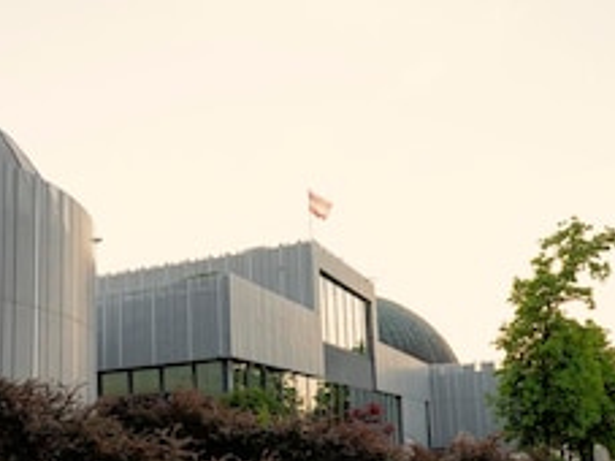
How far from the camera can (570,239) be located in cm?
2308

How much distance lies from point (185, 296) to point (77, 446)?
51.7 feet

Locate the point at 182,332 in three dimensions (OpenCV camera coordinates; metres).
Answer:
(-4.72, 4.03, 28.16)

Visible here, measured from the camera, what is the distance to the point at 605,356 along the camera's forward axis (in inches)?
962

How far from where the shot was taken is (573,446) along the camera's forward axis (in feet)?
73.8

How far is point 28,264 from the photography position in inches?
717

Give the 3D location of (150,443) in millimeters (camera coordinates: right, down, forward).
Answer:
(-2729, 3755, 12578)

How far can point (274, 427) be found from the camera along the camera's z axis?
50.2 ft

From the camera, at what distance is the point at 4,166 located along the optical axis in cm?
1805

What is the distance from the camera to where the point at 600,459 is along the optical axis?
37.6 metres

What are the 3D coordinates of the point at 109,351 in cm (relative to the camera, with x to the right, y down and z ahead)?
(-806, 510, 3017)

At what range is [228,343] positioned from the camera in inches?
1067

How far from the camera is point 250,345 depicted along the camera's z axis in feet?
93.3
